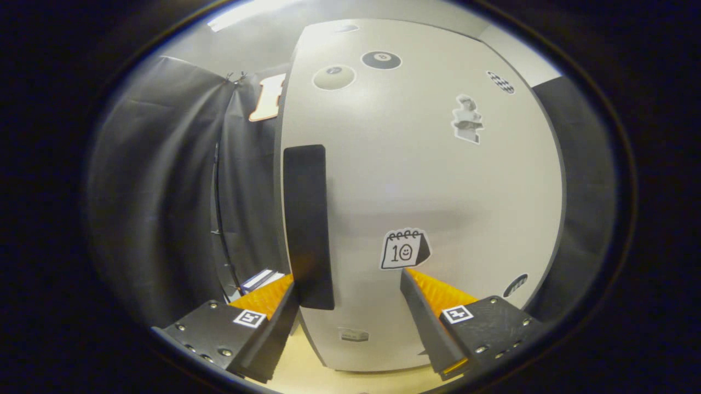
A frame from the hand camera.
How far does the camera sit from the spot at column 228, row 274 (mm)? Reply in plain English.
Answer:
From the lens, the spot at column 228, row 274 is about 639 mm away.
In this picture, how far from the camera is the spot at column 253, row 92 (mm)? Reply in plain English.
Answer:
Relative to the camera, the spot at column 253, row 92 sits at a depth of 599 mm.
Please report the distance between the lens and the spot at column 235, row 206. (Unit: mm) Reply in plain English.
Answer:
The spot at column 235, row 206 sits 643 mm from the camera.
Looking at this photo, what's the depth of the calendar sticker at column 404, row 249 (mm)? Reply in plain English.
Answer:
The distance between the camera and the calendar sticker at column 404, row 249 comes out to 134 mm.
